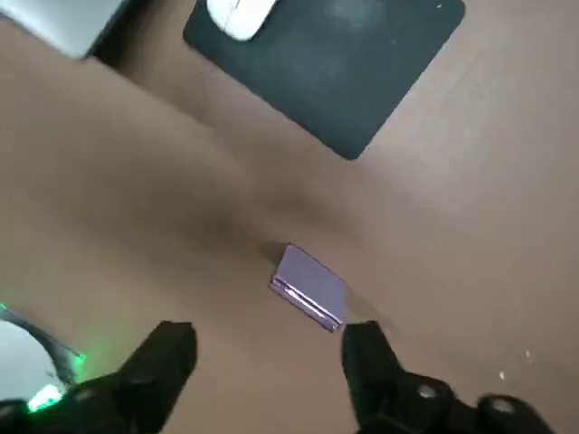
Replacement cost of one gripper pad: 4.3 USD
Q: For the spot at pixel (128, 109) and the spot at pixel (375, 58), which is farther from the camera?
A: the spot at pixel (128, 109)
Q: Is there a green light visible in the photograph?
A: Yes, a green light is visible in the photograph.
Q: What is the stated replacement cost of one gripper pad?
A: The stated replacement cost of one gripper pad is 4.3 USD.
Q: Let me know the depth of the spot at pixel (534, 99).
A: 12.1 inches
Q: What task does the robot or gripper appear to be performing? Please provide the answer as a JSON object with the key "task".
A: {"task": "reaching towards a small purple object on a flat surface, apparently to grasp it"}
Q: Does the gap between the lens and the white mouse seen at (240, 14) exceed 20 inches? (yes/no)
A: no
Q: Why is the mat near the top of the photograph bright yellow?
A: The mat near the top of the photograph is not bright yellow; it is a dark colour.
